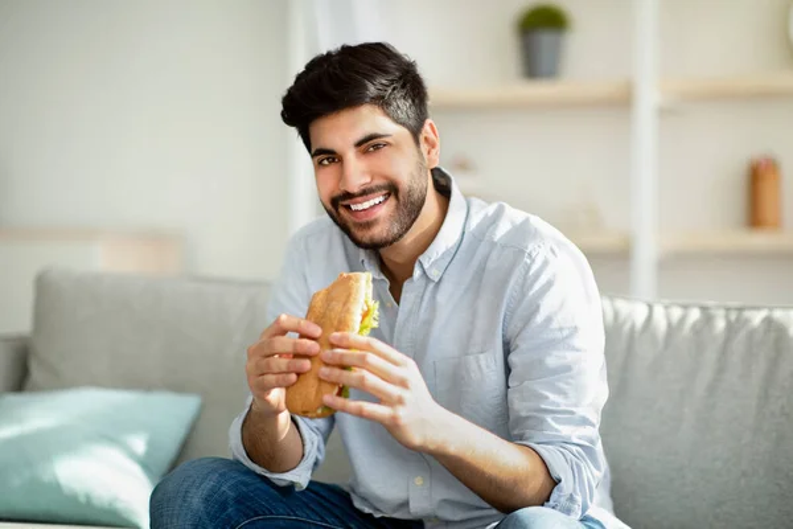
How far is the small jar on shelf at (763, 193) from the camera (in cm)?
381.2
